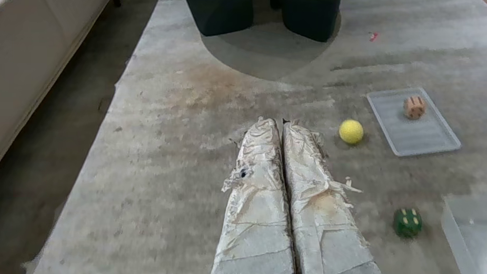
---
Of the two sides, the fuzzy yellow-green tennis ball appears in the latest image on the right.
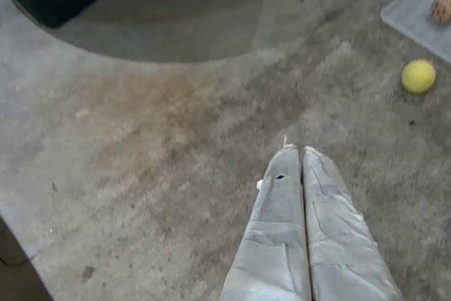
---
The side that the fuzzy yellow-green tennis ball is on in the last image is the right.
